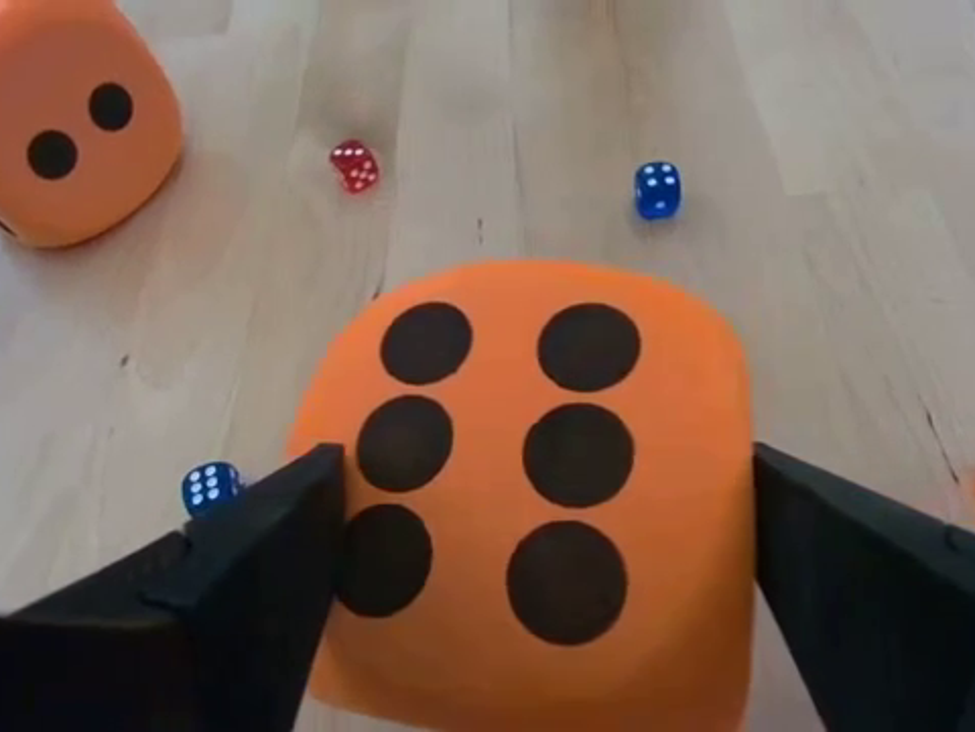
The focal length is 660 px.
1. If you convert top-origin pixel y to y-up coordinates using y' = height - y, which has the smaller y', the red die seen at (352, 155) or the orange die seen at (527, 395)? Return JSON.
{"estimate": "the orange die"}
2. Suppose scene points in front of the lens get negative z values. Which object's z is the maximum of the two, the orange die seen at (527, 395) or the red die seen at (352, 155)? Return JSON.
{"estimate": "the orange die"}
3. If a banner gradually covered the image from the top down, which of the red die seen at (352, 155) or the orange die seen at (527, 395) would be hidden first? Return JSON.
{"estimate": "the red die"}
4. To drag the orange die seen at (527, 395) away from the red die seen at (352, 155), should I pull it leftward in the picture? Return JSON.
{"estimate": "no"}
